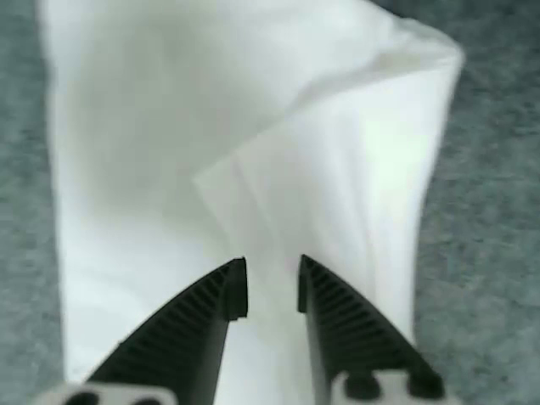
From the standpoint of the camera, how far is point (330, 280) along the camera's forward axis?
118 millimetres

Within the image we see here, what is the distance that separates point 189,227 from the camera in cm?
15.7

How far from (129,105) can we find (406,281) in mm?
128

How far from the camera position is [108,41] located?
5.62 inches

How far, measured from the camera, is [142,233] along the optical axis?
0.160 metres

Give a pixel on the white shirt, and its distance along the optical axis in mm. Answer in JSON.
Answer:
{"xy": [254, 126], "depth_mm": 144}

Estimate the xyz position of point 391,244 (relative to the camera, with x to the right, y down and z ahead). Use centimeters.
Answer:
(4.6, 1.6, 14.4)

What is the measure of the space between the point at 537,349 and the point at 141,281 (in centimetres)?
16.5

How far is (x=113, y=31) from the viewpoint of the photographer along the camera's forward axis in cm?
14.2

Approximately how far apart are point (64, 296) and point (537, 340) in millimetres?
200

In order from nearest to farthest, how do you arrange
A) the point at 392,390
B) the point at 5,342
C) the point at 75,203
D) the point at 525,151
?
the point at 392,390 < the point at 525,151 < the point at 75,203 < the point at 5,342

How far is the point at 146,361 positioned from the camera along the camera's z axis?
0.085 m

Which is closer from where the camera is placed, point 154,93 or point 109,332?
point 154,93

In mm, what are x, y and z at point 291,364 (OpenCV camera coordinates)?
(9, 70, 166)

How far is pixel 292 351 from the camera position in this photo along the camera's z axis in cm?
16.5

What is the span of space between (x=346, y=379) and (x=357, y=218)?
72 millimetres

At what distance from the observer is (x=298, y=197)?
140 mm

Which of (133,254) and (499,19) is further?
(133,254)
